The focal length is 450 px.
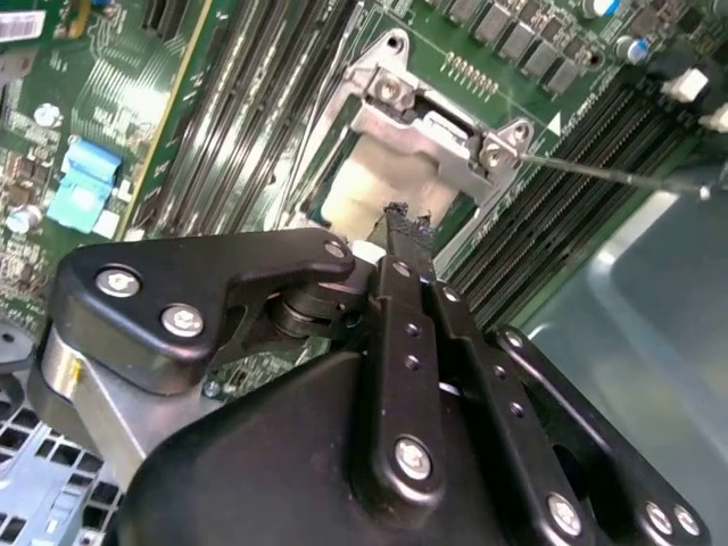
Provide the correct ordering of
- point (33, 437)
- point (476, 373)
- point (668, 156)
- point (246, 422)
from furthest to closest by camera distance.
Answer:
point (33, 437)
point (668, 156)
point (476, 373)
point (246, 422)

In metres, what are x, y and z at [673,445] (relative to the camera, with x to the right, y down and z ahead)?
(0.094, 0.053, 0.135)

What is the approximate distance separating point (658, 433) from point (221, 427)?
14.0 cm

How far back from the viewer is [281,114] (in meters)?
0.158

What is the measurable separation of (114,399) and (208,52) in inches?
4.32

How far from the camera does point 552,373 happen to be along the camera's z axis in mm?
112

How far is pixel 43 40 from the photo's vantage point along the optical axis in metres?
0.123

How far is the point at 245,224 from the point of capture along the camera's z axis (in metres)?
0.181

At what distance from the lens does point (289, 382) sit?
0.246 ft

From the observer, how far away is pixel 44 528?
0.682ft

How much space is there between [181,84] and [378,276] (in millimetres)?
78

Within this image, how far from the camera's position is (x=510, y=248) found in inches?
7.36

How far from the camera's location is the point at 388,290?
0.108 metres

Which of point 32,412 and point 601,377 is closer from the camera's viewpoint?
point 601,377

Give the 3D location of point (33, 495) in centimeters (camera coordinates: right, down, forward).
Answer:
(-15.9, 10.8, 21.5)

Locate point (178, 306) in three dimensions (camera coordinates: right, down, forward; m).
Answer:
(-0.029, 0.006, 0.072)

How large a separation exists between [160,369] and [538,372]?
0.084 meters

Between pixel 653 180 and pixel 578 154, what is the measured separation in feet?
0.114

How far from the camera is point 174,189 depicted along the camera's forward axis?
6.66 inches

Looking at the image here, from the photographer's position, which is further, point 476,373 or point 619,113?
point 619,113

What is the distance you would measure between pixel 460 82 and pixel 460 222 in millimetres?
52

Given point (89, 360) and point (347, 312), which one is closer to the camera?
point (89, 360)

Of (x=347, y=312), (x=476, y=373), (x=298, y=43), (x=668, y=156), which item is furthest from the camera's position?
(x=668, y=156)
